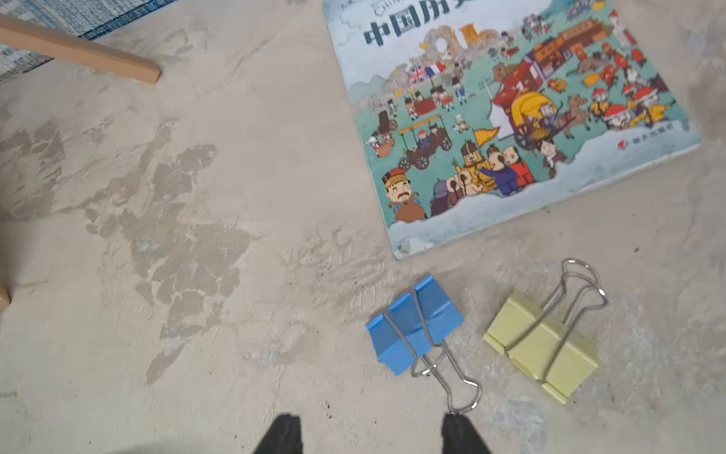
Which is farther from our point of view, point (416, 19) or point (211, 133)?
point (211, 133)

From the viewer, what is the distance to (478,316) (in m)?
0.247

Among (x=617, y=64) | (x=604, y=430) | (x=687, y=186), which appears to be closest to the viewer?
(x=604, y=430)

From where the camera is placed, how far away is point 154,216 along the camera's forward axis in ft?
1.102

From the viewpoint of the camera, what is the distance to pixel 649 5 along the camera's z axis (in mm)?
278

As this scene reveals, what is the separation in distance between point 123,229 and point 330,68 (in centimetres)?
21.2

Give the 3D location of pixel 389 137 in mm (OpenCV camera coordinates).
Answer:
(19, -62, 297)

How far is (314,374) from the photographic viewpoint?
0.263 m

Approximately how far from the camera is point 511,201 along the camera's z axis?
25.4cm

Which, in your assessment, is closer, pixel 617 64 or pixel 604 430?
pixel 604 430

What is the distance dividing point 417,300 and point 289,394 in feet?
0.327

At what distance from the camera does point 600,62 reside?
26.2 centimetres

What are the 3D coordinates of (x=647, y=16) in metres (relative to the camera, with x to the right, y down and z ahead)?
(0.200, -0.138, 0.276)

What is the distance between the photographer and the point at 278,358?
27.2 cm

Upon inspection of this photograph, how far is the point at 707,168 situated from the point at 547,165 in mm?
90

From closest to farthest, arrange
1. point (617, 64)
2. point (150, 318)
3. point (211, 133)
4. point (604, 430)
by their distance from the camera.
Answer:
point (604, 430) < point (617, 64) < point (150, 318) < point (211, 133)

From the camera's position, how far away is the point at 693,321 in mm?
217

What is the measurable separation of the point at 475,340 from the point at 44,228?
0.375 metres

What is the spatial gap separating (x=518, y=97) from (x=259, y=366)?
9.58 inches

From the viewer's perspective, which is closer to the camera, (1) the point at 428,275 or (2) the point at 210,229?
(1) the point at 428,275

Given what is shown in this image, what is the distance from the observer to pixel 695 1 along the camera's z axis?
27.1 cm

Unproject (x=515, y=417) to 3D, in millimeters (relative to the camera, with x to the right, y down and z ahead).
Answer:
(85, 98, 226)

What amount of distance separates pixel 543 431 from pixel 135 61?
0.415 m
